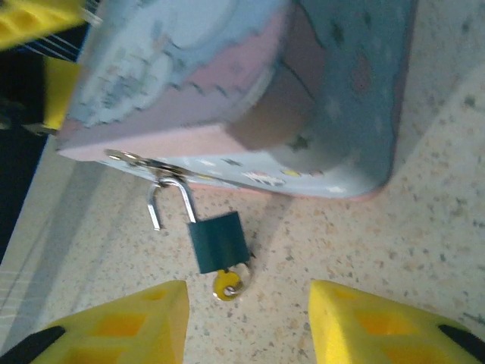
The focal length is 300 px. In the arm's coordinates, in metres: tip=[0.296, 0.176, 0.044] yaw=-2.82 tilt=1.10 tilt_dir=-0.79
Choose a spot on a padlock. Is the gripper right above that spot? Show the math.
Padlock: at (218, 241)
Going straight down, the gripper lands at: (309, 302)
Offset right in the picture ≈ -0.029 m
Offset up in the picture ≈ 0.027 m
Picture right, in the arm's axes = (cos(yaw), sin(yaw)) = (cos(-2.82), sin(-2.82)) = (-0.949, -0.316)
Picture up, in the arm's axes = (-sin(yaw), cos(yaw)) = (0.316, -0.949)
Move = offset right · picture right + offset up · picture up = -0.029 · (-0.949, -0.316) + 0.027 · (0.316, -0.949) = (0.036, -0.016) m
New position = tip + move = (0.296, 0.176) + (0.036, -0.016) = (0.332, 0.160) m
Length of the move = √(0.036² + (-0.016)²) = 0.039 m
Lined up (within 0.02 m)? 0.039 ≥ 0.02, so no
